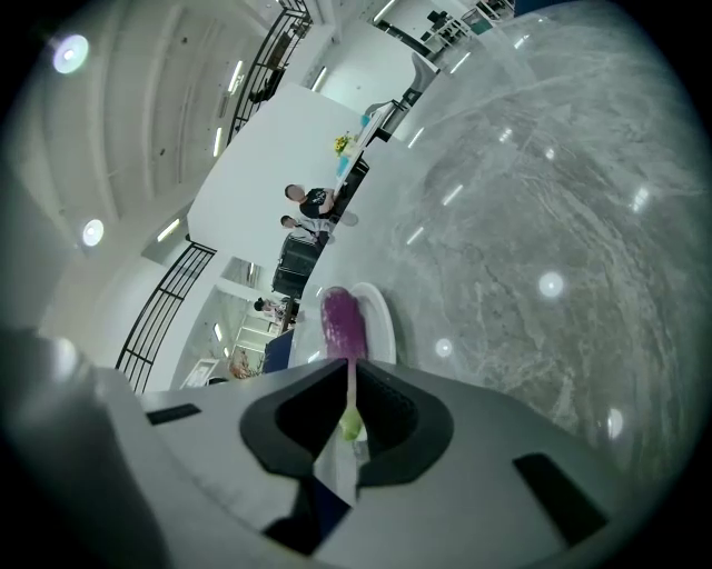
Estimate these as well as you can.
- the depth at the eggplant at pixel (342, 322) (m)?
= 0.18
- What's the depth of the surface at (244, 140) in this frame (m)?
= 2.04
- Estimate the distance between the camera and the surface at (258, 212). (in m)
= 3.07
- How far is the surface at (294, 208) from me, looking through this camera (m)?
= 3.05
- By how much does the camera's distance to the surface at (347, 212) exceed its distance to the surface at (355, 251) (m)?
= 0.19
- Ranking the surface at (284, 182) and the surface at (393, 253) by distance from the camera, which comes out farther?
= surface at (284, 182)
